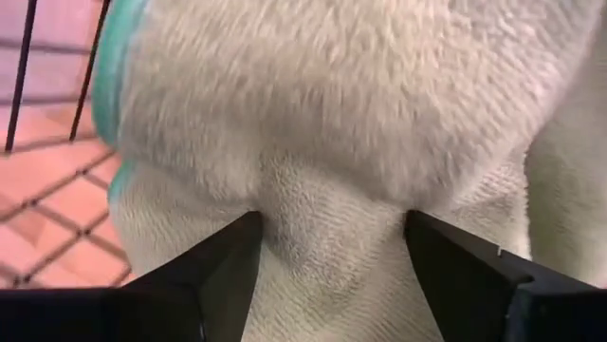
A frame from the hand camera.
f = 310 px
To point the jaws dead-on at the green towel seen at (328, 205), how much should they move horizontally and vertically in the gripper's own frame (cm)? 0.4 cm to the left / 0.9 cm up
